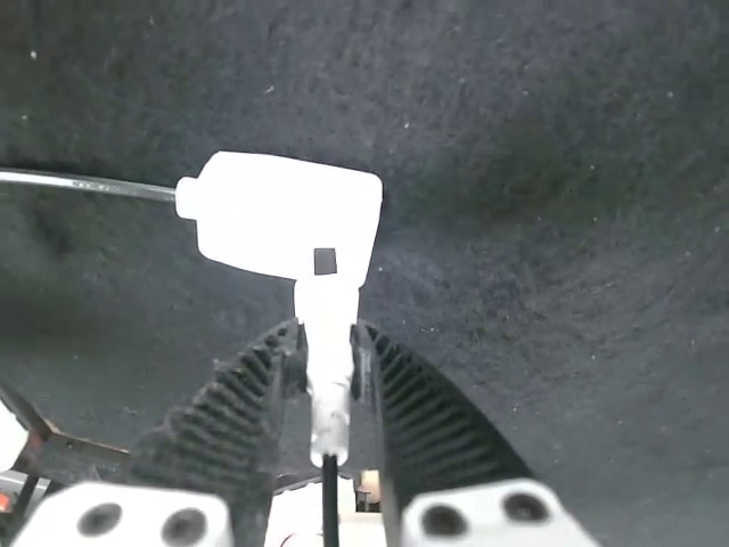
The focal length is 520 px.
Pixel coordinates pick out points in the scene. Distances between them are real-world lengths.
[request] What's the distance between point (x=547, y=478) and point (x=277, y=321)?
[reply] It's about 155 mm.
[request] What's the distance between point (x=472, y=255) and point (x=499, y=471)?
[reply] It's about 87 mm.
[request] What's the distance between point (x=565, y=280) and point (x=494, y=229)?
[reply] It's about 33 mm.
